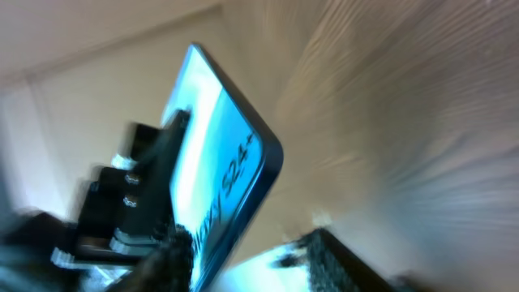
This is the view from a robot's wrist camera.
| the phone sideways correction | left by 1.0 cm |
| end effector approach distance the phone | 1.3 cm |
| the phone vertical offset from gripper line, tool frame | up by 2.5 cm |
